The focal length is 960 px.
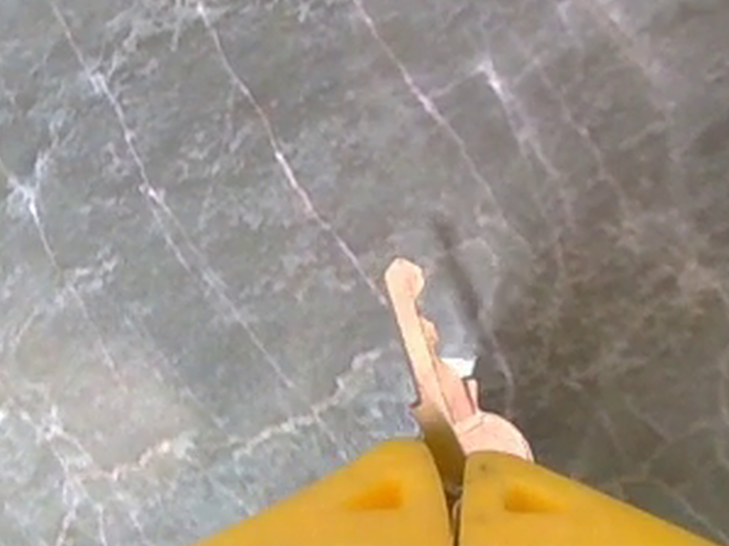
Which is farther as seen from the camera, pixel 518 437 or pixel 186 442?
pixel 186 442

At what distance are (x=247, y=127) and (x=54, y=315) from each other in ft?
0.14

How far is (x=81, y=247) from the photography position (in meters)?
0.12

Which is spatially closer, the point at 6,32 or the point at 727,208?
the point at 727,208

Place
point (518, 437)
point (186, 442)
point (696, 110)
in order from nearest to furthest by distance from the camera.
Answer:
point (696, 110)
point (518, 437)
point (186, 442)

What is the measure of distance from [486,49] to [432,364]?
33mm

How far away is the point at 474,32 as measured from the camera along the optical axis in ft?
0.29

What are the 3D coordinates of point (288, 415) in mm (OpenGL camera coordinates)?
(-9, -16, -117)

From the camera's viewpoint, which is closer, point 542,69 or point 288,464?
point 542,69

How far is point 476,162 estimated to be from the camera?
9.4 centimetres

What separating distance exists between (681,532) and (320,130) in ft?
0.17

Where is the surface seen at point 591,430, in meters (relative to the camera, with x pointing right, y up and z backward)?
(0.023, -0.016, -0.097)

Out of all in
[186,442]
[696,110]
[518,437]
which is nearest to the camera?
[696,110]

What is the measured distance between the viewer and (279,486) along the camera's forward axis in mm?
121

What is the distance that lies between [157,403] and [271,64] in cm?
4.9

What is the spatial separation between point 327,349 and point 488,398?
20mm

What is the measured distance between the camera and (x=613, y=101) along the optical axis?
0.278 ft

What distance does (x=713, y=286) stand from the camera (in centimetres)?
8.6

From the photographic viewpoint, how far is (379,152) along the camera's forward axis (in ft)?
0.33

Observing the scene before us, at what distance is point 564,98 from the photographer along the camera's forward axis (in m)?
0.09

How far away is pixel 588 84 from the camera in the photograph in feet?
0.28

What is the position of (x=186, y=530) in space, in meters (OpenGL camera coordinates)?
(-0.023, -0.033, -0.132)

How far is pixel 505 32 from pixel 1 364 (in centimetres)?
9.0
